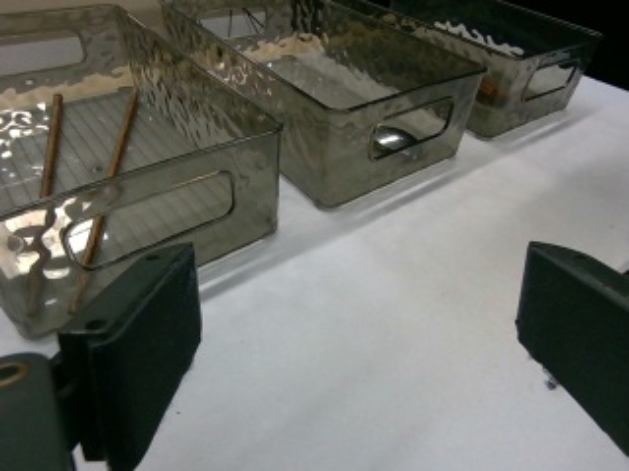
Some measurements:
the surface at (91, 148) or the surface at (331, 440) farther away: surface at (91, 148)
the surface at (242, 77) or the surface at (118, 87) farther away: surface at (118, 87)
the surface at (225, 77) or the surface at (411, 387) farther away: surface at (225, 77)
the surface at (394, 371) z distance from camera (millimeters): 208
estimated 3D distance, the surface at (331, 440) to the surface at (242, 77) (millimeters): 252
the surface at (394, 371) ↔ the surface at (225, 77) distance (millimeters): 258
